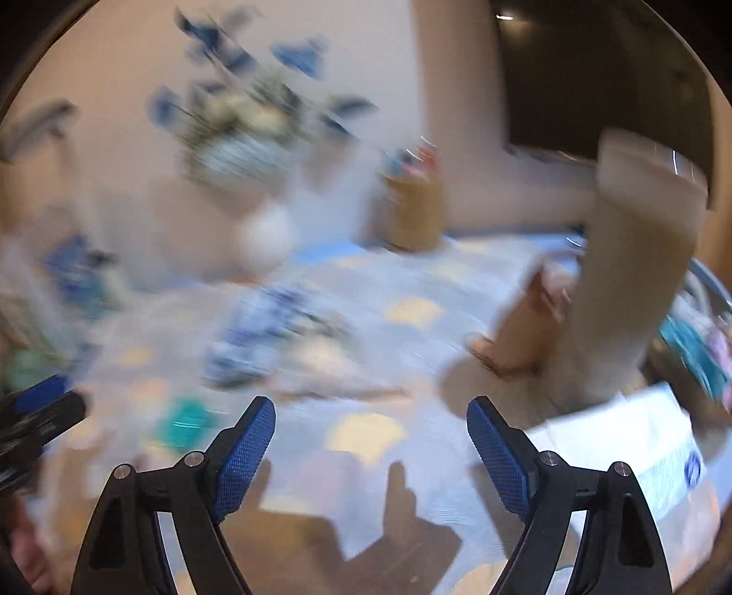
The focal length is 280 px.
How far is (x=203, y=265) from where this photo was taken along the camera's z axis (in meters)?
0.449

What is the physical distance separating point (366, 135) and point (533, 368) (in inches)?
14.74

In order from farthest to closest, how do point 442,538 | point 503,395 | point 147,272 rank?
point 147,272
point 503,395
point 442,538

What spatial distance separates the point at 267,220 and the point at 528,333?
0.324 m

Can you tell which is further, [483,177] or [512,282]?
[483,177]

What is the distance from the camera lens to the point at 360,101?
30.9cm

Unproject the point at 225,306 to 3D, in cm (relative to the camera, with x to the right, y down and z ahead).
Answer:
(-19.7, -2.4, 35.3)

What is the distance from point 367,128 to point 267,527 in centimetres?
47.3

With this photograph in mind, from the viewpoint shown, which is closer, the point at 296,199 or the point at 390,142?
the point at 390,142

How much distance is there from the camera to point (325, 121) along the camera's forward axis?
1.048ft

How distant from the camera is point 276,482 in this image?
175 millimetres

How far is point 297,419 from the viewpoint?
0.706ft

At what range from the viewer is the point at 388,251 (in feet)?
1.338

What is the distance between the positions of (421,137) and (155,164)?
0.437 meters

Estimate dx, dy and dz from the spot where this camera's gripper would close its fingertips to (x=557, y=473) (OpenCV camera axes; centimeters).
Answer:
(5.2, 0.6, -7.1)

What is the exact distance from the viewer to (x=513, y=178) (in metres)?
0.404

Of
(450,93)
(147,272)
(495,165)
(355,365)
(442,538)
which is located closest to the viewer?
(442,538)

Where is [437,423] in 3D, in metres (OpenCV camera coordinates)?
(0.051, 0.074, 0.198)

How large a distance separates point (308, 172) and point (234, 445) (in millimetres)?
407

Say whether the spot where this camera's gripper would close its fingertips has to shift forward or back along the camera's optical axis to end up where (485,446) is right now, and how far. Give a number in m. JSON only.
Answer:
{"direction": "back", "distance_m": 0.040}

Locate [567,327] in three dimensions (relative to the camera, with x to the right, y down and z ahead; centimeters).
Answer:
(12.9, 0.2, 15.1)

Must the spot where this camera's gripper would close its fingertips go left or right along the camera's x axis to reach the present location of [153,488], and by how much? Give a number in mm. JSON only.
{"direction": "left", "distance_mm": 62}

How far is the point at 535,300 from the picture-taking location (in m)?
0.183

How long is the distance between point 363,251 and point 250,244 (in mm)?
173

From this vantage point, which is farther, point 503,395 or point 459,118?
point 459,118

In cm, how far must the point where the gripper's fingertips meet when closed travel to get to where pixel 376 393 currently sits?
10.0

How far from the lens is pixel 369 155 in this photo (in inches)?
14.64
